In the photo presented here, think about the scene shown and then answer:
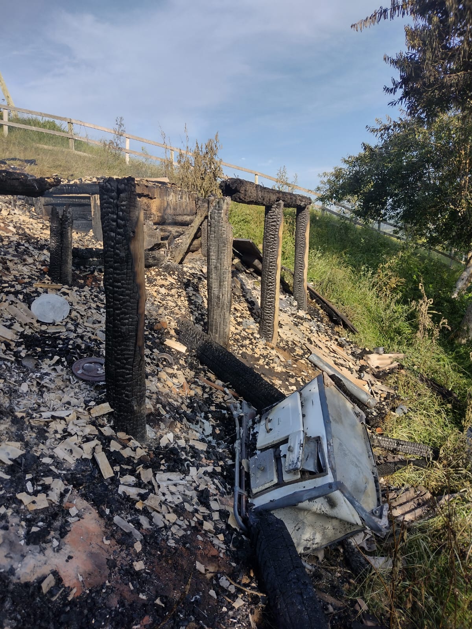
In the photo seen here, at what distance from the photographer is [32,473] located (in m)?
2.64

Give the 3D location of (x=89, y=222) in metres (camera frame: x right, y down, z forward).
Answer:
(-3.12, -1.97, 8.12)

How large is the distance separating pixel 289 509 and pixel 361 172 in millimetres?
10176

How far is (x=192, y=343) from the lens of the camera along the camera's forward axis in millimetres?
5445

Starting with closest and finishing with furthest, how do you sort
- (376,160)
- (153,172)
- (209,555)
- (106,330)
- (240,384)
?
(209,555) < (106,330) < (240,384) < (376,160) < (153,172)

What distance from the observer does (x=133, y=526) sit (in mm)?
2635

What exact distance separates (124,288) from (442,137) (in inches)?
357

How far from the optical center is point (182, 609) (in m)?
2.28

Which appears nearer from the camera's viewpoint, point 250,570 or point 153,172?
point 250,570

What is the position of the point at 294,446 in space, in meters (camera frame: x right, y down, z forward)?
(0.43, 0.98, 2.83)

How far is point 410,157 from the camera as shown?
31.7 feet

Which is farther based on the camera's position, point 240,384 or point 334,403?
point 240,384

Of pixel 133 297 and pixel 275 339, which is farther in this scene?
pixel 275 339

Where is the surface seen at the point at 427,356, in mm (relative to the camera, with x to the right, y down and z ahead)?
(3694, 805, 7355)

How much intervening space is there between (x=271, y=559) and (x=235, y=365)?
2583 millimetres

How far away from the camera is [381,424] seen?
5598 mm

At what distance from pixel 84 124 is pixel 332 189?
29.2ft

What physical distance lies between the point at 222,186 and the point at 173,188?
8.15 feet

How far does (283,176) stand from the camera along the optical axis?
51.5ft

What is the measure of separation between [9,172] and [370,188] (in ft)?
31.9

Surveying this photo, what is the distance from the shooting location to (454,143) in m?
8.62

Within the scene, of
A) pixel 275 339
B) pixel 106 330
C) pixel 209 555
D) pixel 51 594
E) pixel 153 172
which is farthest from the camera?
pixel 153 172

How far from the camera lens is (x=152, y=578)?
7.77 feet
